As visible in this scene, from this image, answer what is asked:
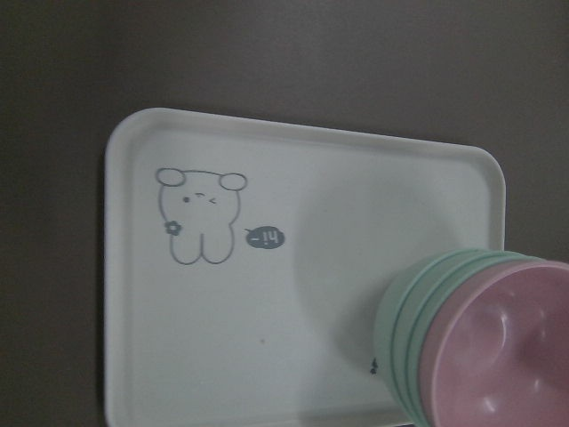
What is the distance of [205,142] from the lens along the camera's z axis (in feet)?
0.896

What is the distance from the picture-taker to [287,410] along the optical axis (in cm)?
29.4

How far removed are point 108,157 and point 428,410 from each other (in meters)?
0.232

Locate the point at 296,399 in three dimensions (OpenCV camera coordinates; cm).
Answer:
(0.8, 13.2, 29.7)

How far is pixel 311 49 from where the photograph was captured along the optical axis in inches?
11.68

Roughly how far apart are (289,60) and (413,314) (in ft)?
0.620

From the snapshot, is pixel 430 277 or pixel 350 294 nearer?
pixel 430 277

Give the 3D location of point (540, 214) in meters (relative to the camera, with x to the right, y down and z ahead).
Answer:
(0.230, -0.001, 0.372)

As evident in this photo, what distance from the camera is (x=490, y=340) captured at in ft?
0.973

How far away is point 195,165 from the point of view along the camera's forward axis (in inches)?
10.69

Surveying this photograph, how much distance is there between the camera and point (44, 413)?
9.67 inches

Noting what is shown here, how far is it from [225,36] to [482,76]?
217 mm

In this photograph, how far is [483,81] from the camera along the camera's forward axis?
34.6 cm

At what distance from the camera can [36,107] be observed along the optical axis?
0.243 meters

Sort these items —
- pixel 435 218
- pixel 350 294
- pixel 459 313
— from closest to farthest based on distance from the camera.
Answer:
1. pixel 459 313
2. pixel 350 294
3. pixel 435 218

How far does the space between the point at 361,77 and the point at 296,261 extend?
0.145m

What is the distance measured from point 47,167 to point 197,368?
0.514 feet

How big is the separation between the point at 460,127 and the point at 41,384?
350 millimetres

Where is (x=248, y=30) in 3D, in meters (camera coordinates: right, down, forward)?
(-0.025, -0.126, 0.282)

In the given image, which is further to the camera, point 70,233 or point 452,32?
point 452,32

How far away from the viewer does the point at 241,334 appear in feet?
0.930

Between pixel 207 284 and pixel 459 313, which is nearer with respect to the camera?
pixel 459 313

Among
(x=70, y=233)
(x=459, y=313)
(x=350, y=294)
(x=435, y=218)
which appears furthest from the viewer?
(x=435, y=218)
